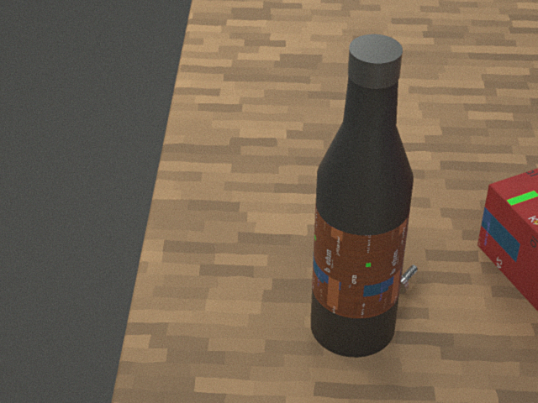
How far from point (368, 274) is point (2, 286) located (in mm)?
1399

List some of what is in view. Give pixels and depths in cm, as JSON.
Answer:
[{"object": "bottle", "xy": [362, 209], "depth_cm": 61.6}]

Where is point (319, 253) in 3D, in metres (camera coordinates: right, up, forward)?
(0.033, -0.033, 0.663)

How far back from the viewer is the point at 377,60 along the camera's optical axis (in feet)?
1.861

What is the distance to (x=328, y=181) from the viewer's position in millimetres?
623

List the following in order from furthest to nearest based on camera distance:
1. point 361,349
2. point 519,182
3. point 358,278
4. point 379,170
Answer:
point 519,182, point 361,349, point 358,278, point 379,170

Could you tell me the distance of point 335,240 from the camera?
64.1 centimetres

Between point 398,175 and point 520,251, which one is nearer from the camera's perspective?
point 398,175

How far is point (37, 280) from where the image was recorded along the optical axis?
1939 millimetres

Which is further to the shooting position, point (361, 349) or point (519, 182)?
point (519, 182)

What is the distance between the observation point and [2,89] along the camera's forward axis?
240.8 centimetres

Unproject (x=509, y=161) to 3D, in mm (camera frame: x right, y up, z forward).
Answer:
(203, 34, 867)

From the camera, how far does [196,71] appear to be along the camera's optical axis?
96.7 cm

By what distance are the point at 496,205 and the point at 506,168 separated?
12.2 centimetres

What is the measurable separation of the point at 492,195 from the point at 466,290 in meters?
0.073

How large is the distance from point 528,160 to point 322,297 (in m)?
0.278

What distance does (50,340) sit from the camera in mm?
1828

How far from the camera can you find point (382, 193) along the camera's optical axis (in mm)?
613
